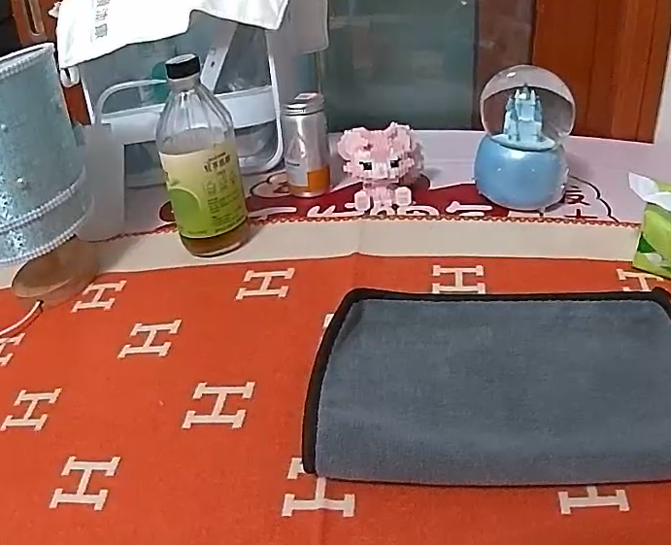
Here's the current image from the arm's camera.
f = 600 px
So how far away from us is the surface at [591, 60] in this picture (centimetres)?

76.5

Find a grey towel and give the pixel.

[517, 394]

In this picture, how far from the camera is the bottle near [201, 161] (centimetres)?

54.2

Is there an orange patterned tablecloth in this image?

yes

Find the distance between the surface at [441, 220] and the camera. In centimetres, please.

62.1

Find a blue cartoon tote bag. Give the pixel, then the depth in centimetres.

blue cartoon tote bag not visible

